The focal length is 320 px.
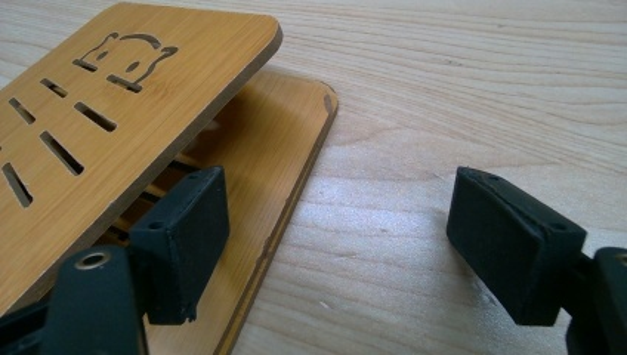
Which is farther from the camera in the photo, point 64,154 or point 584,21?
point 584,21

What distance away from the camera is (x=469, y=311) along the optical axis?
0.092 meters

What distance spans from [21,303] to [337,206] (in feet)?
0.277

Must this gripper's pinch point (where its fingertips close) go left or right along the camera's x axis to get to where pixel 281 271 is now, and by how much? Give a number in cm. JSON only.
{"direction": "left", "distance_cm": 1.9}

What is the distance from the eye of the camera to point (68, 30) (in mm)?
189

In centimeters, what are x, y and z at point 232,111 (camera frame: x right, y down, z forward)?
(-3.2, -2.7, 12.8)

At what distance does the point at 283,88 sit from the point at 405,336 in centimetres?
9.8

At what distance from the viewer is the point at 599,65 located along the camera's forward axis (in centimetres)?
13.0

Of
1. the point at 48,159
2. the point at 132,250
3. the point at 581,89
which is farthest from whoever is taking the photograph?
the point at 581,89

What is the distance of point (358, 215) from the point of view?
0.110m

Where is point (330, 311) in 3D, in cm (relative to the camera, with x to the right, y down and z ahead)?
(0.6, 4.0, 9.6)

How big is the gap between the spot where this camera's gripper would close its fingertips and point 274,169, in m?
0.025

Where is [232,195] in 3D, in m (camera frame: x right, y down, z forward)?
(-0.027, 0.006, 0.111)

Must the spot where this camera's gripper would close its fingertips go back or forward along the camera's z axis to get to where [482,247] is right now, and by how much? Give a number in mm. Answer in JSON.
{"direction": "back", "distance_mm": 36}

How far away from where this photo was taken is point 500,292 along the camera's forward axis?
7.1cm

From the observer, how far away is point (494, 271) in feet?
0.239

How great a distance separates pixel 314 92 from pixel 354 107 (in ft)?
0.061

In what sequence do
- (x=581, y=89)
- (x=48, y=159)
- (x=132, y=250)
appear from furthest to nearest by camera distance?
(x=581, y=89), (x=48, y=159), (x=132, y=250)

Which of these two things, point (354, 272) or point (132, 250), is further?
point (354, 272)

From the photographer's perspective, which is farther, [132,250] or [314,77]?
[314,77]

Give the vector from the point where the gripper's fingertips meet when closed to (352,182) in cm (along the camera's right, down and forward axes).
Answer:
(0.6, -0.7, 0.5)

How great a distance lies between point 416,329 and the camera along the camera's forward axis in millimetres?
91

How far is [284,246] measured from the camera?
0.355 ft

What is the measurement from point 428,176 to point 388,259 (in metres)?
0.034

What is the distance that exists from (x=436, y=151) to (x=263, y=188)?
6.5cm

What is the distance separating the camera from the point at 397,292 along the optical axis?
97mm

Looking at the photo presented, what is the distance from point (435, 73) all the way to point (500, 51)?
0.032 metres
